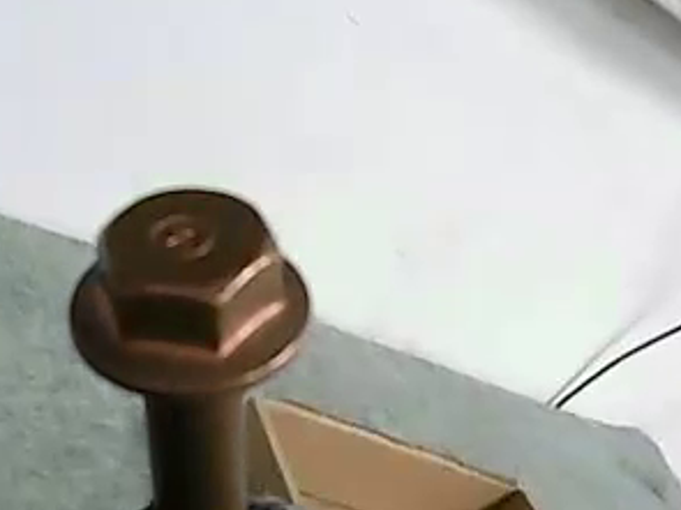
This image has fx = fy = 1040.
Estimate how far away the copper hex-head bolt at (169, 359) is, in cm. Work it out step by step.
Real size ≈ 1.8 cm
Opposite edges: (72, 330), (254, 385)
Size in pixels = √((254 − 72)² + (385 − 330)²) = 190 px
Depth = focal length × real size ÷ size in pixels = 1040 × 1.8 ÷ 190 = 9.9 cm
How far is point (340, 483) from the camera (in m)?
0.438
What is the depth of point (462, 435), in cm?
59.5
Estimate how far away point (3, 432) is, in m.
0.364
